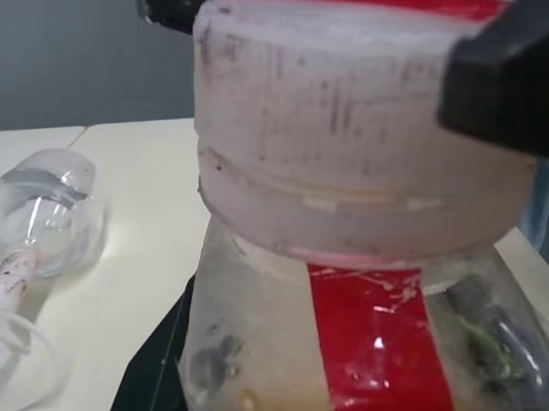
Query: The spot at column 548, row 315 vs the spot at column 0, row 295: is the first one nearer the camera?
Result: nope
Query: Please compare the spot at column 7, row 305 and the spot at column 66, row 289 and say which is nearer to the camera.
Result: the spot at column 7, row 305
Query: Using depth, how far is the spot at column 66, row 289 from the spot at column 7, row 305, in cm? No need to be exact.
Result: 7 centimetres
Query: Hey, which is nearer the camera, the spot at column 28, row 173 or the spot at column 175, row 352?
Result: the spot at column 175, row 352
